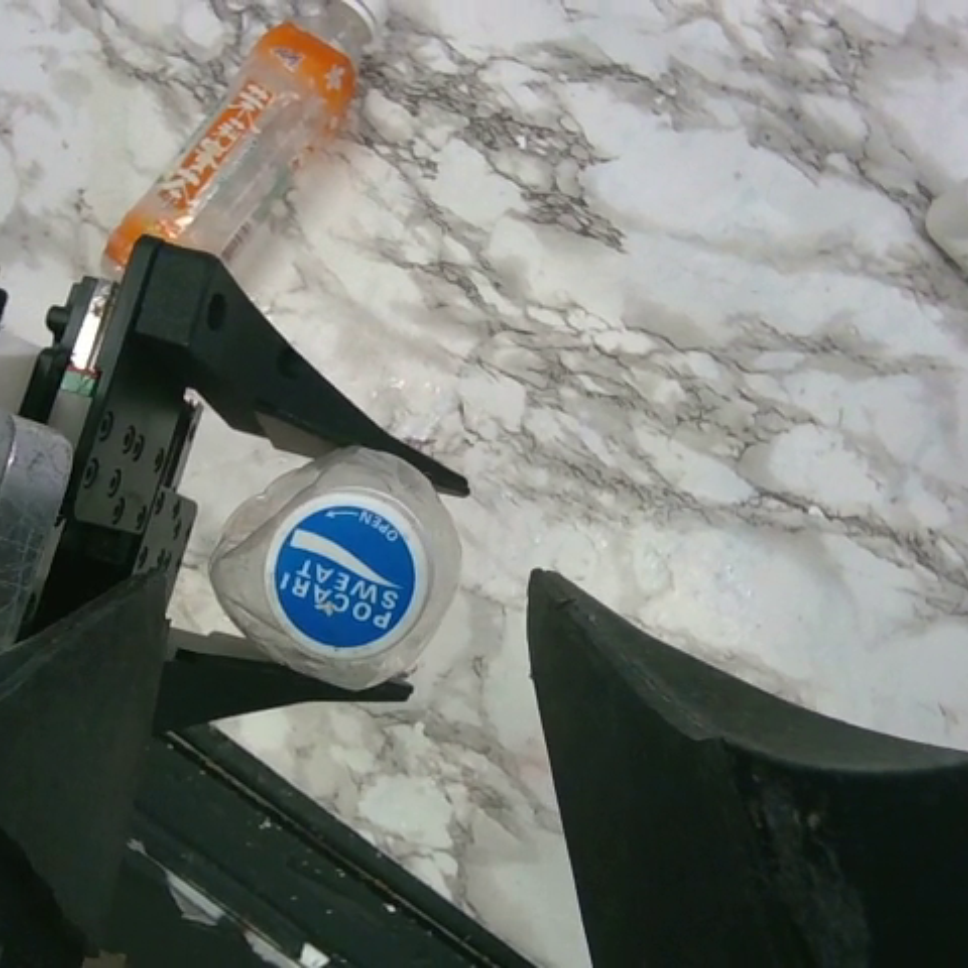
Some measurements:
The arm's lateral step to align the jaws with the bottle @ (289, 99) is 3.9 cm left.
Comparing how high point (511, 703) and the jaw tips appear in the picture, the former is lower.
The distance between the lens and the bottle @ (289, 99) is 43.3 cm.
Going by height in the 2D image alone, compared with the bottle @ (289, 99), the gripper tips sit lower.
